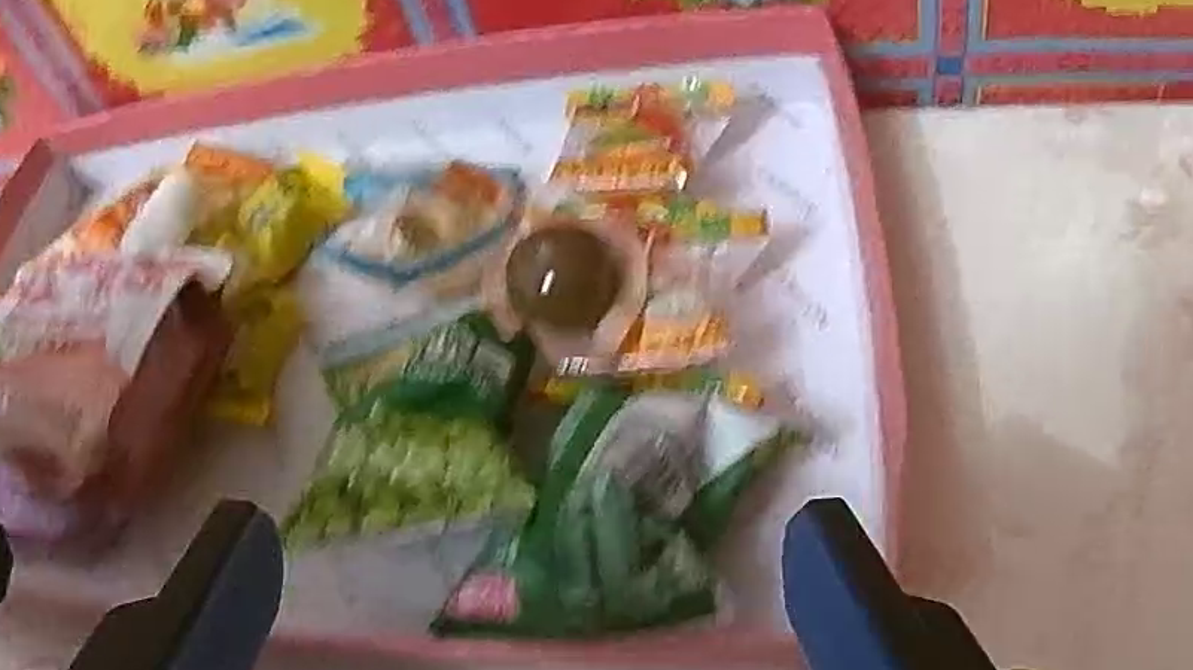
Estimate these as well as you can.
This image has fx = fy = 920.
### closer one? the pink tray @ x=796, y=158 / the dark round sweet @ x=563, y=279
the dark round sweet

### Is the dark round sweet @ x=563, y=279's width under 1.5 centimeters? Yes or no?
no

